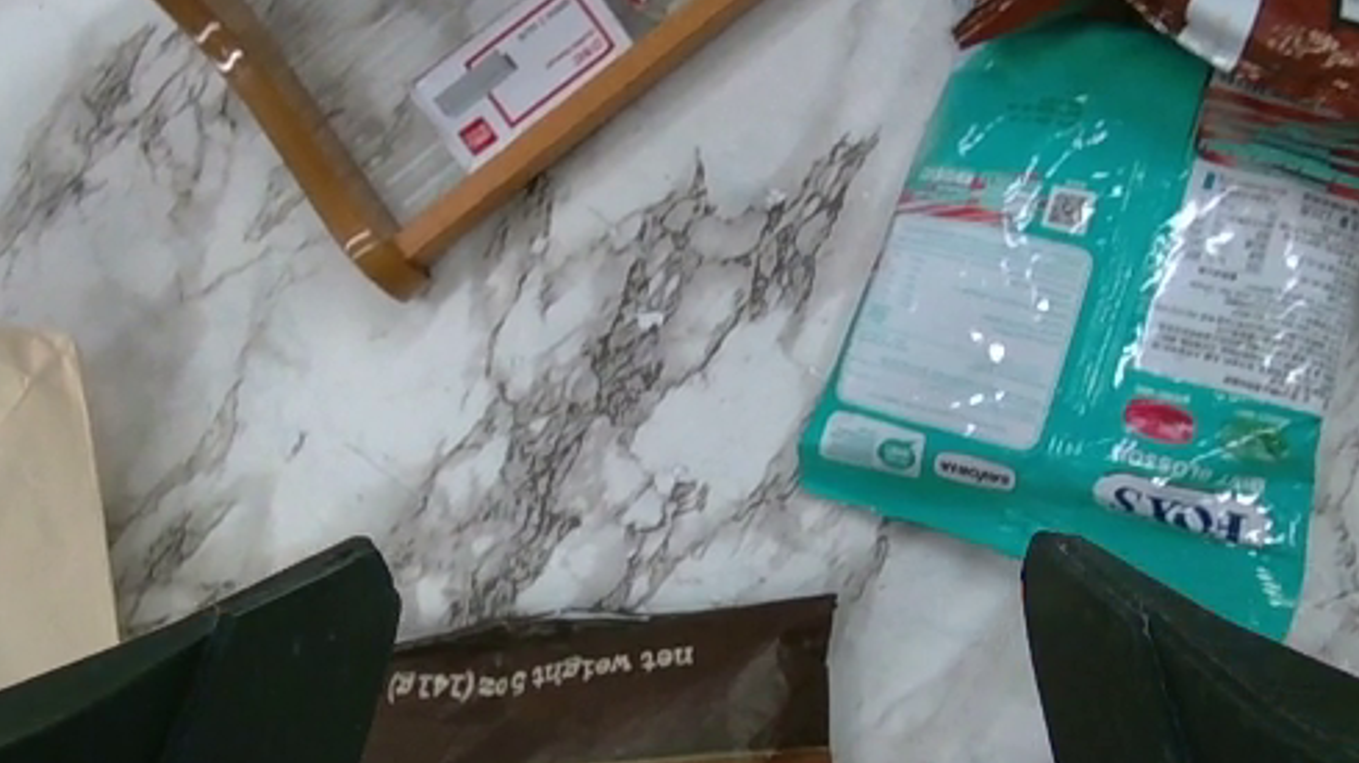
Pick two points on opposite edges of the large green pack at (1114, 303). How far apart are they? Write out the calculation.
True size ≈ 12.2 cm
Edges: (891, 234), (1336, 373)
Size in the image = √((1336 − 891)² + (373 − 234)²) = 466 px
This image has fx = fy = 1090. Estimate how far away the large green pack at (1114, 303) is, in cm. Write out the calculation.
Depth = focal length × true size / size in the image = 1090 × 12.2 / 466 = 28.5 cm
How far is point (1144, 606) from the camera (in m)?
0.112
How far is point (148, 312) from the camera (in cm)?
38.4
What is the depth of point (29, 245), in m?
0.399
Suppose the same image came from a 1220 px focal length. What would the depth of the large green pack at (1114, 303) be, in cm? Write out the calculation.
Depth = focal length × true size / size in the image = 1220 × 12.2 / 466 = 31.9 cm
